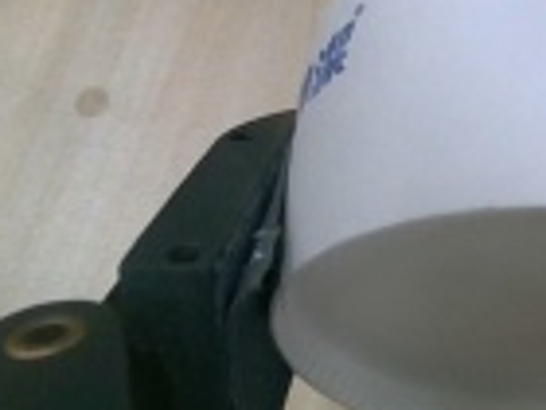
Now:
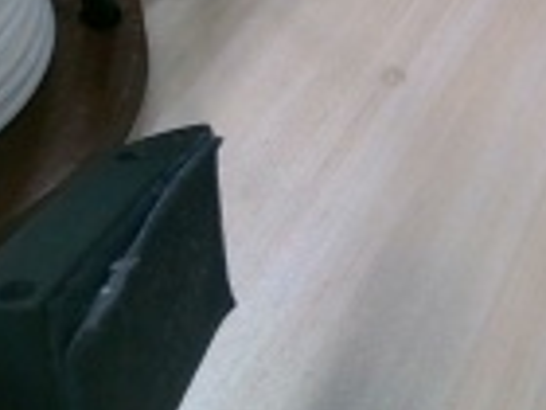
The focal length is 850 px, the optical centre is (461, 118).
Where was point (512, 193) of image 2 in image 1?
hidden
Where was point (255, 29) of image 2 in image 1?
out of view
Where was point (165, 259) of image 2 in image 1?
on the gripper
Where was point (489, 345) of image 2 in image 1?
hidden
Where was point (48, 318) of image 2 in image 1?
on the gripper
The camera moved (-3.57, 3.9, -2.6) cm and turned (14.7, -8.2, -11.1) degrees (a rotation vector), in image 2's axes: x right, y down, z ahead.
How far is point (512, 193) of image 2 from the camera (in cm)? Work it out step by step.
Same point in image 1: hidden, so can't triangulate
Depth ≈ 18.7 cm
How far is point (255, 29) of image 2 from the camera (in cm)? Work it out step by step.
Same point in image 1: out of view, so can't triangulate
Depth ≈ 20.2 cm
